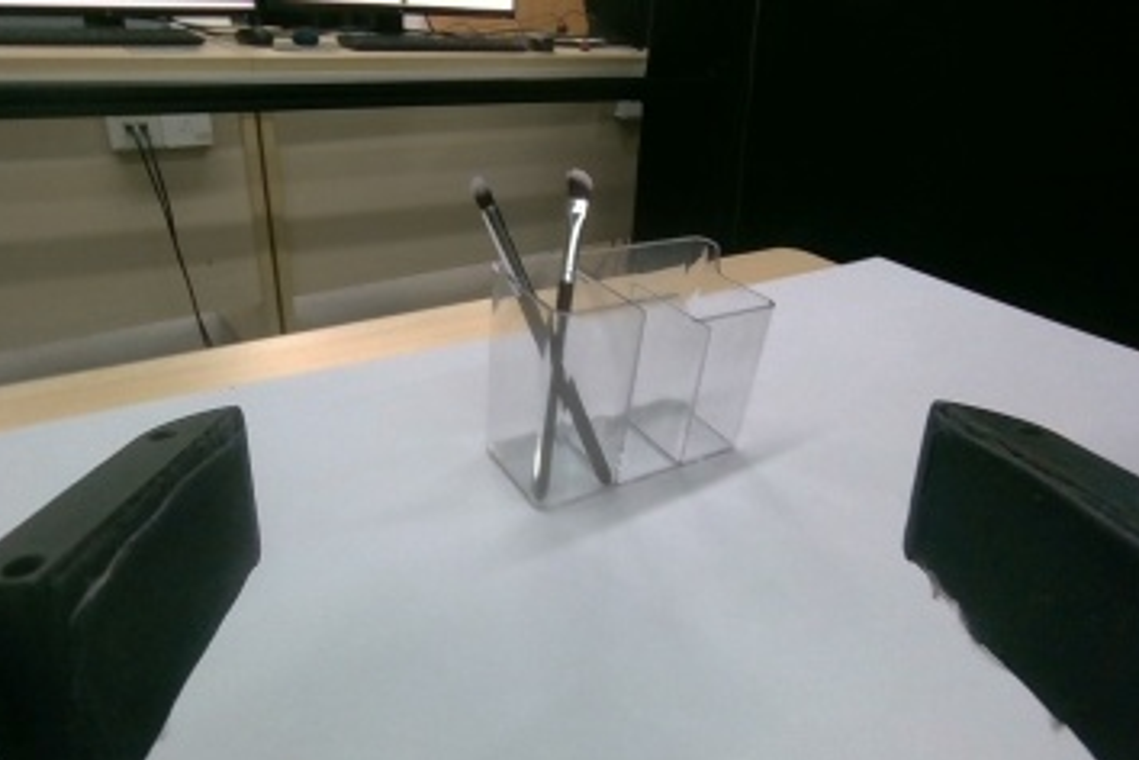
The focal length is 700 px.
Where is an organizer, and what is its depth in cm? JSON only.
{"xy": [622, 375], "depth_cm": 30.4}
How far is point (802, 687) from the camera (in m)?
0.250
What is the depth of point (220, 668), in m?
0.243
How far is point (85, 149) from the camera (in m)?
1.206
